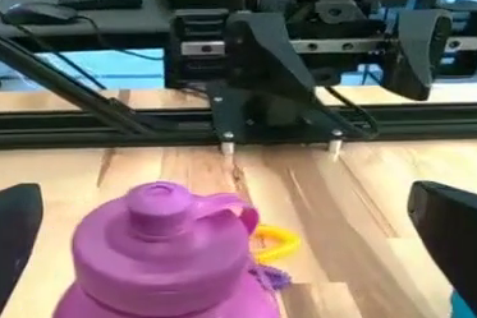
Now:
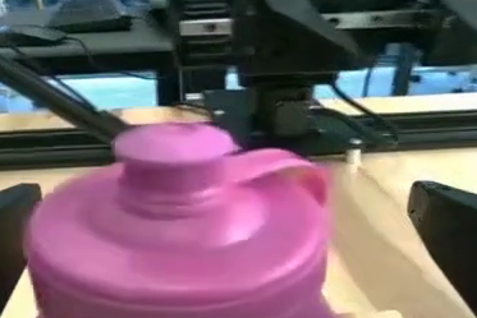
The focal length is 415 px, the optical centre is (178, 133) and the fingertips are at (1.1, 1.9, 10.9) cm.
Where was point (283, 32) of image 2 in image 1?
[264, 61]
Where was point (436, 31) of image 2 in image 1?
[396, 64]
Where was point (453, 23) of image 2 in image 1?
[402, 61]
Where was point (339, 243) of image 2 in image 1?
[307, 222]
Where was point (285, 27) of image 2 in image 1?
[268, 57]
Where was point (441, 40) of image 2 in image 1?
[396, 69]
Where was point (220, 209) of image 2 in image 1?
[185, 235]
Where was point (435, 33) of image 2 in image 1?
[395, 66]
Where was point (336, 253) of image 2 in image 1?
[303, 231]
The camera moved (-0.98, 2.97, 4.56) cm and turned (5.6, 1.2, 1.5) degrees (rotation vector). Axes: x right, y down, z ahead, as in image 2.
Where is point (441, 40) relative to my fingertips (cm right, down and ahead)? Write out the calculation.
Same point in image 1: (396, 69)
Lens distortion: small
With the camera's turn undone = (396, 69) rotated by (-5.6, -1.2, -1.5) degrees = (382, 105)
Shift in y = 105 - 40 = 65 px
Pixels from centre = 105 - 133 = -28 px
Depth = (focal length * move down - pixels from centre * move ahead) / shift = (415 * 2.97 - (-28) * 4.56) / 65 = (1232.55 - (-127.68)) / 65 = 1360.23 / 65 = 20.9 cm
Right of the camera ~ 13.4 cm
Down from the camera ~ -4.8 cm
From the fingertips = (right, down, depth) - fingertips = (13.4, -4.8, 20.9) - (1.1, 1.9, 10.9) = (12.3, -6.7, 10.0) cm
Would closing now pinch that exact spot? no
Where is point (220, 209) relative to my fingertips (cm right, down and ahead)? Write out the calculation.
Same point in image 1: (185, 235)
Lens distortion: small
With the camera's turn undone = (185, 235) rotated by (-5.6, -1.2, -1.5) degrees = (180, 279)
Shift in y = 279 - 209 = 70 px
Pixels from centre = 279 - 133 = 146 px
Depth = (focal length * move down - pixels from centre * move ahead) / shift = (415 * 2.97 - 146 * 4.56) / 70 = (1232.55 - 665.76) / 70 = 566.79 / 70 = 8.1 cm
Right of the camera = (x - centre x) * depth / focal length = (220 - 178) * 8.1 / 415 = 0.8 cm
Down from the camera = (y - centre y) * depth / focal length = (209 - 133) * 8.1 / 415 = 1.5 cm
From the fingertips = (right, down, depth) - fingertips = (0.8, 1.5, 8.1) - (1.1, 1.9, 10.9) = (-0.3, -0.4, -2.8) cm
Would closing now pinch that exact spot? maybe
